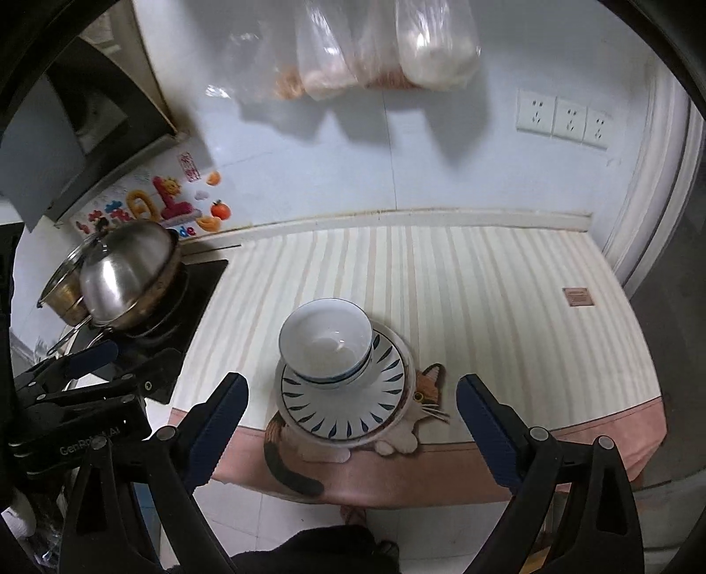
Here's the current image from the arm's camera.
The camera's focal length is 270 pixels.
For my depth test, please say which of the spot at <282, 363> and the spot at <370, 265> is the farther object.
The farther one is the spot at <370, 265>.

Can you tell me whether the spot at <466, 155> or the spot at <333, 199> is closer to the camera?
It's the spot at <466, 155>.

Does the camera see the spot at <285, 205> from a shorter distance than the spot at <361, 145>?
No.

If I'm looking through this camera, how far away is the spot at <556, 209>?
About 52.3 centimetres.

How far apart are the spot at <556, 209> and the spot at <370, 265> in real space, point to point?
Just about 51.0 centimetres.

